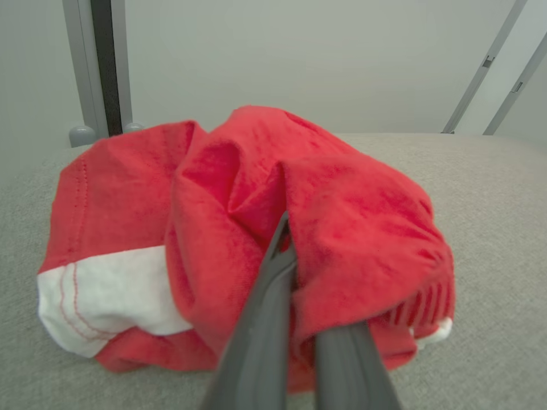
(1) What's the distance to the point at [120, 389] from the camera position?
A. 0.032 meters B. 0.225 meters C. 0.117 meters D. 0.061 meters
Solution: C. 0.117 meters
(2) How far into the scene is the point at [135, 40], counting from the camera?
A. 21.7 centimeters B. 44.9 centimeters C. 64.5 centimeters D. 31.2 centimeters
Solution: B. 44.9 centimeters
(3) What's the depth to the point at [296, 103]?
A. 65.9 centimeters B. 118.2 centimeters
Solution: A. 65.9 centimeters
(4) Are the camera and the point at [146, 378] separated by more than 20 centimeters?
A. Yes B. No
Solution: B. No
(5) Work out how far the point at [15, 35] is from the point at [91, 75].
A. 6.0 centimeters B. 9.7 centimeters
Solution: B. 9.7 centimeters
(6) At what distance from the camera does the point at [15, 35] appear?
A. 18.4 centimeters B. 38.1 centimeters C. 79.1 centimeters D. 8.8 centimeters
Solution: B. 38.1 centimeters
